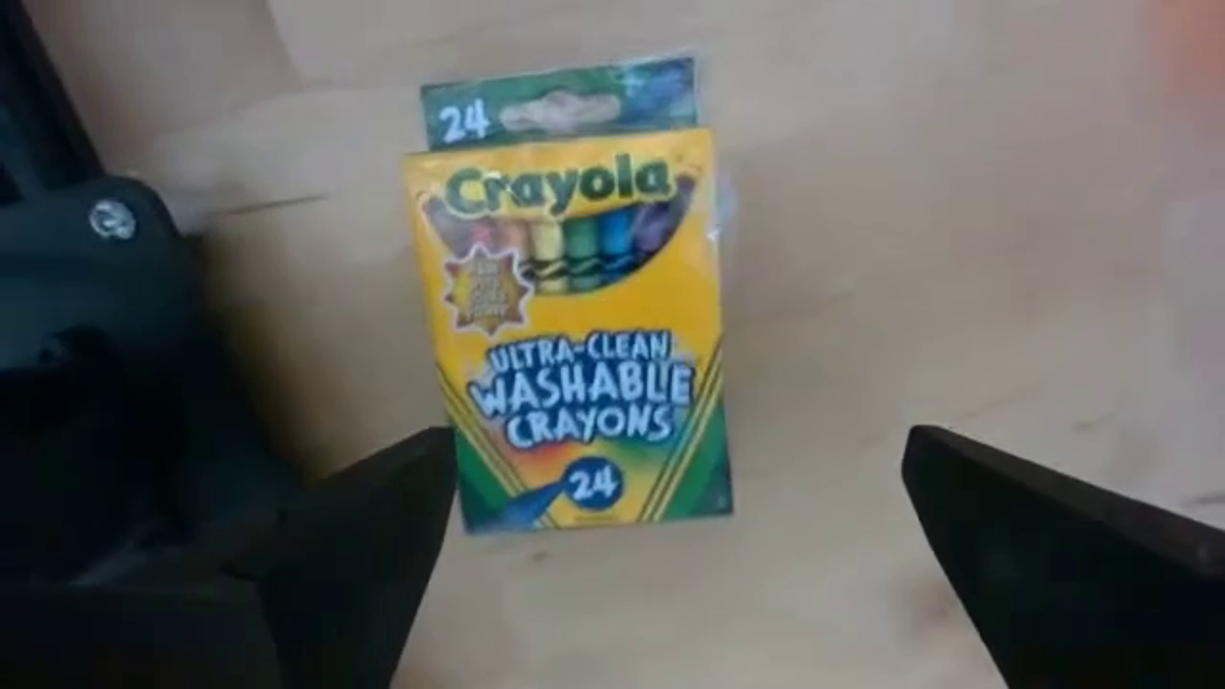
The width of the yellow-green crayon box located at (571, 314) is 67 mm.
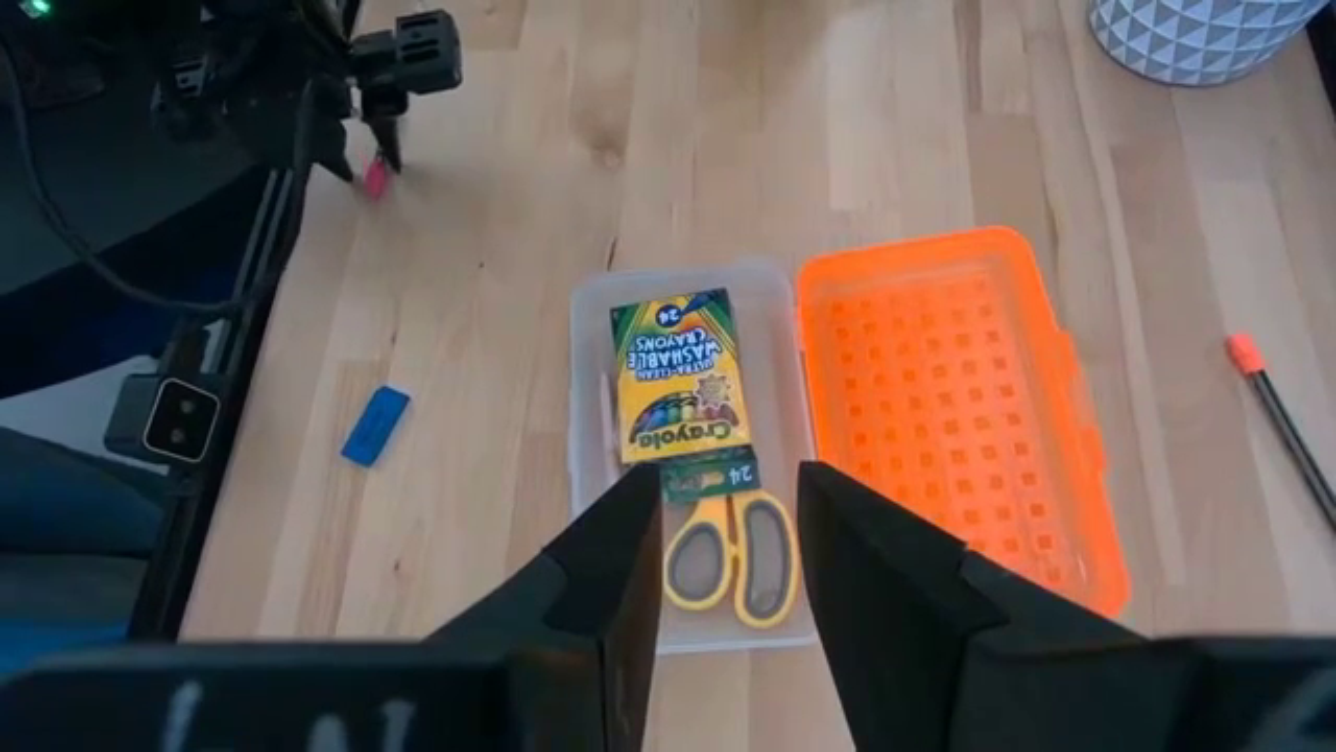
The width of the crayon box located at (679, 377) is 69 mm.
